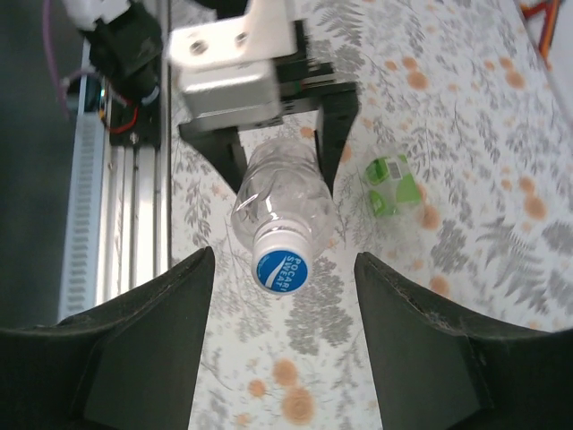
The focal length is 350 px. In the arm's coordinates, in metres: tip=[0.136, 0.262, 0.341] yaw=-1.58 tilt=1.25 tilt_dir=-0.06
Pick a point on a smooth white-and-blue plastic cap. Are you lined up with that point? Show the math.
Smooth white-and-blue plastic cap: pixel (279, 265)
Where the gripper would land if lowered straight down: (279, 268)
Error right in the picture ≈ 0.000 m
Error up in the picture ≈ 0.002 m
Picture right, in the arm's axes = (cos(yaw), sin(yaw)) = (cos(-1.58), sin(-1.58)) = (-0.009, -1.000)
Picture up, in the arm's axes = (-sin(yaw), cos(yaw)) = (1.000, -0.009)
Move = error right × picture right + error up × picture up = 0.000 × (-0.009, -1.000) + 0.002 × (1.000, -0.009) = (0.002, 0.000) m
New position = tip + move = (0.136, 0.262) + (0.002, 0.000) = (0.138, 0.262) m
Length of the move = √(0.002² + 0.000²) = 0.002 m
Lined up (within 0.02 m)? 0.002 < 0.02, so yes
